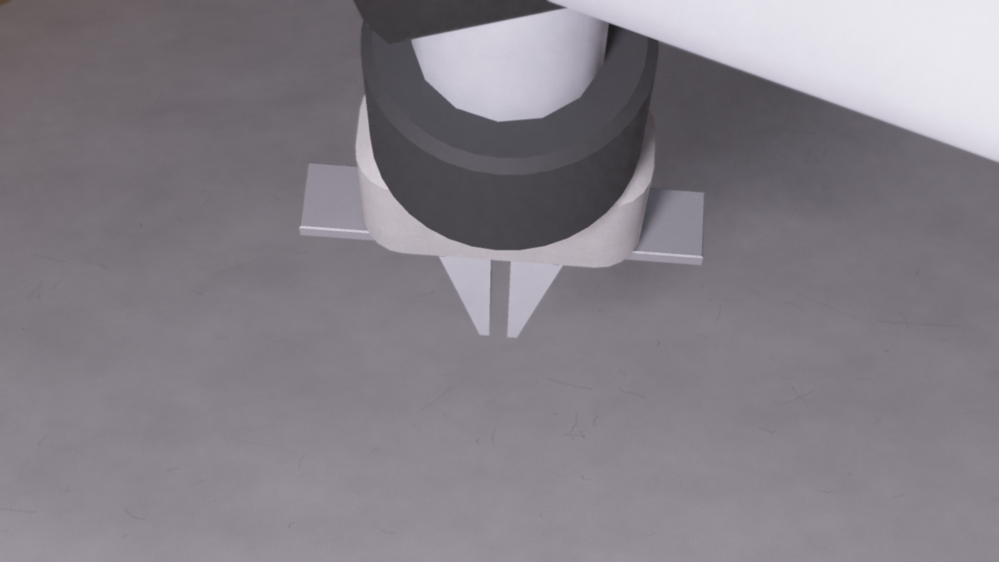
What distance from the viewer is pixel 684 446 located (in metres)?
0.812

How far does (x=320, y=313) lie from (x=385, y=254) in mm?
68

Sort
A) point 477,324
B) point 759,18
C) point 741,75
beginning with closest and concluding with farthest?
1. point 759,18
2. point 477,324
3. point 741,75

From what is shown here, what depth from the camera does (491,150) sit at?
0.448 metres

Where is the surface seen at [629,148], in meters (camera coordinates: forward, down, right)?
(0.472, -0.034, 0.033)

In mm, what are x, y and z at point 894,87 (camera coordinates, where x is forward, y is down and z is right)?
(278, -29, 59)

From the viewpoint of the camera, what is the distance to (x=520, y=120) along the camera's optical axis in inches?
17.77

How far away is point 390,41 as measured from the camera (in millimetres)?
392

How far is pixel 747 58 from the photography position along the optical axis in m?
0.314

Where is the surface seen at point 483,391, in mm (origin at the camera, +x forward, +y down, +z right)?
(857, 51, -7)

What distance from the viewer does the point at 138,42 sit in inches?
49.87

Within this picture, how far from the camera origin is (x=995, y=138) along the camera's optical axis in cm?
26.6

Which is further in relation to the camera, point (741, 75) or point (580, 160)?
point (741, 75)

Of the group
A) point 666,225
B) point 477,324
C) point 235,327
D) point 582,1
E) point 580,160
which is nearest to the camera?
point 582,1

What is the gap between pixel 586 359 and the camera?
2.882 feet

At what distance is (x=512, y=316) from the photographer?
2.030ft

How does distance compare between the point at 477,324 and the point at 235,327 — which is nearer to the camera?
the point at 477,324

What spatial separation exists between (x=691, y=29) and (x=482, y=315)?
0.307m

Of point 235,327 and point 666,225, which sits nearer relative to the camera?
point 666,225

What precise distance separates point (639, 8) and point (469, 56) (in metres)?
0.100

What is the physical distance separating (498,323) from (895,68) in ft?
2.104

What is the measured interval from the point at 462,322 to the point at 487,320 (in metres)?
0.290

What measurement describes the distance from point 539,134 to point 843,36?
17.3 centimetres
